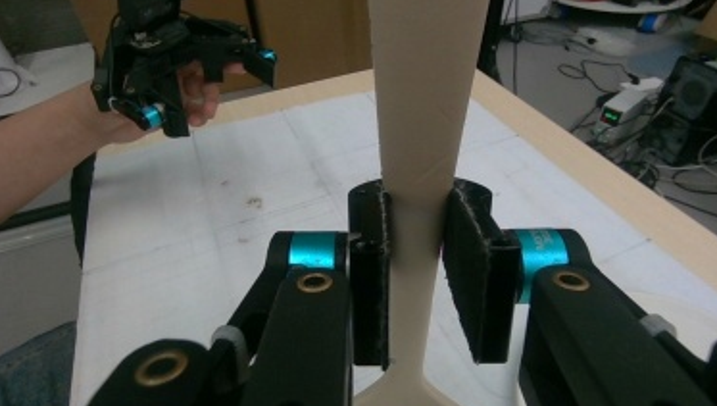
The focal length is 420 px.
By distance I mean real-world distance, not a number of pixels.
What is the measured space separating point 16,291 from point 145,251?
1.20m

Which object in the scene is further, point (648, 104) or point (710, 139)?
point (648, 104)

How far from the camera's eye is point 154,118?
1.002 ft

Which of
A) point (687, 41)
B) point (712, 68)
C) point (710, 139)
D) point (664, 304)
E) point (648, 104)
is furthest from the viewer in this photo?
point (687, 41)

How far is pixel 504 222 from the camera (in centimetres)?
41.8

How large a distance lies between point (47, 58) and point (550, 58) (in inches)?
94.13

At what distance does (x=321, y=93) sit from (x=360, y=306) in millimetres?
617

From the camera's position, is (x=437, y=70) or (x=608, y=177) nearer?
(x=437, y=70)

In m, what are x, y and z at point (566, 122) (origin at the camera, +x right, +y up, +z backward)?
(0.881, 0.343, -1.736)

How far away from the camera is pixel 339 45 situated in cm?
193.3

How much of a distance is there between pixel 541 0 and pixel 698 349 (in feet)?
8.34

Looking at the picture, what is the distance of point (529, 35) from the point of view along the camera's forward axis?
2396mm

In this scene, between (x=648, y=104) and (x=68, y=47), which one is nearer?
(x=648, y=104)

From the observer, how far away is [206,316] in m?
0.35

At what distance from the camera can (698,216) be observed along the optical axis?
1.31 m

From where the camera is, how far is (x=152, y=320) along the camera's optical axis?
1.167ft

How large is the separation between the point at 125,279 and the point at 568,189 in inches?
17.89

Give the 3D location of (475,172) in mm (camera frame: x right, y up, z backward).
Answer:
(135, 36, -477)

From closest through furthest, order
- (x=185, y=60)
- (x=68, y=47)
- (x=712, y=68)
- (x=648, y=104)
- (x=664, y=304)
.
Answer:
(x=664, y=304), (x=185, y=60), (x=712, y=68), (x=648, y=104), (x=68, y=47)

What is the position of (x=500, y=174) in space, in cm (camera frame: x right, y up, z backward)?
(16.4, 3.3, -47.4)

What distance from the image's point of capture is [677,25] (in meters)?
2.37

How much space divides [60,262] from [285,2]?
1.25 metres

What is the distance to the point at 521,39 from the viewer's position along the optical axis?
7.736 ft
